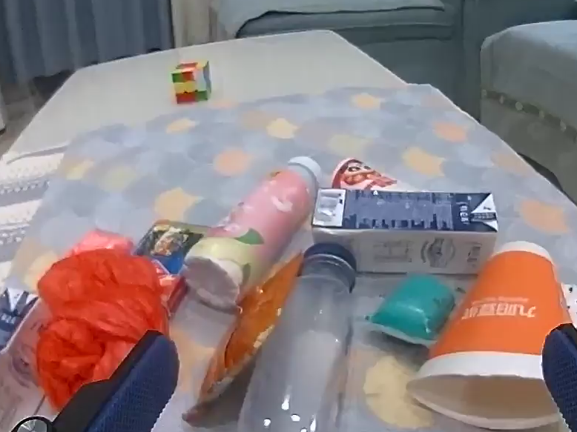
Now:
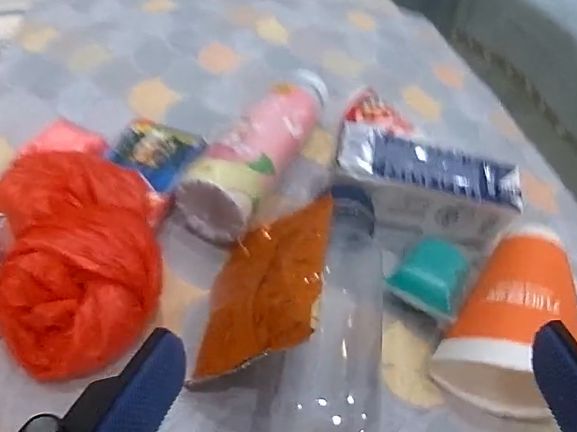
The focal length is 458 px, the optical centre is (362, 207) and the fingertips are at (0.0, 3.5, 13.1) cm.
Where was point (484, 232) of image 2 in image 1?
[473, 261]
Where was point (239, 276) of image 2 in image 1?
[231, 328]
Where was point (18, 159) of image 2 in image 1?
[59, 261]
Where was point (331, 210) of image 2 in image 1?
[301, 262]
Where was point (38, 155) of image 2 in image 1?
[75, 256]
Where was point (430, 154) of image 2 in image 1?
[396, 198]
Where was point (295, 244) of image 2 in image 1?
[268, 292]
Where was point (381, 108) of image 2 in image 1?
[362, 171]
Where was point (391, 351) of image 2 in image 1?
[378, 382]
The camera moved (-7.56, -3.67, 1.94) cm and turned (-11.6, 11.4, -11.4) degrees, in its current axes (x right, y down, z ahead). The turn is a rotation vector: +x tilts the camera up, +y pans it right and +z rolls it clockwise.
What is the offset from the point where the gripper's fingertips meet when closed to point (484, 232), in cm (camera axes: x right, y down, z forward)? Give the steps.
Match in image 1: (473, 261)
Lens distortion: small
Corrected for the turn = (473, 261) rotated by (11.6, -11.4, 11.4) degrees = (376, 179)
Parallax in x = 376 - 484 = -108 px
Pixels from centre = 376 - 362 = 14 px
Depth = (focal length * move right - pixels from centre * move ahead) / parallax = (458 * (-7.56) - 14 * 1.94) / (-108) = (-3462.48 - 27.16) / (-108) = -3489.64 / (-108) = 32.3 cm
Right of the camera ~ 8.9 cm
Down from the camera ~ 1.8 cm
From the fingertips = (right, down, depth) - fingertips = (8.9, 1.8, 32.3) - (0.0, 3.5, 13.1) = (8.9, -1.7, 19.2) cm
Between the fingers? no
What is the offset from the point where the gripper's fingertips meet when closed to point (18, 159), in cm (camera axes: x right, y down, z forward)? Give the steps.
Match in image 1: (59, 261)
Lens distortion: large, but it has little effect on this depth
Corrected for the turn = (59, 261) rotated by (11.6, -11.4, 11.4) degrees = (-94, 87)
Parallax in x = -94 - 18 = -112 px
Pixels from centre = -94 - 362 = -456 px
Depth = (focal length * move right - pixels from centre * move ahead) / parallax = (458 * (-7.56) - (-456) * 1.94) / (-112) = (-3462.48 - (-884.64)) / (-112) = -2577.84 / (-112) = 23.0 cm
Right of the camera ~ -21.9 cm
Down from the camera ~ -3.0 cm
From the fingertips = (right, down, depth) - fingertips = (-21.9, -3.0, 23.0) - (0.0, 3.5, 13.1) = (-21.9, -6.5, 9.9) cm
Between the fingers? no
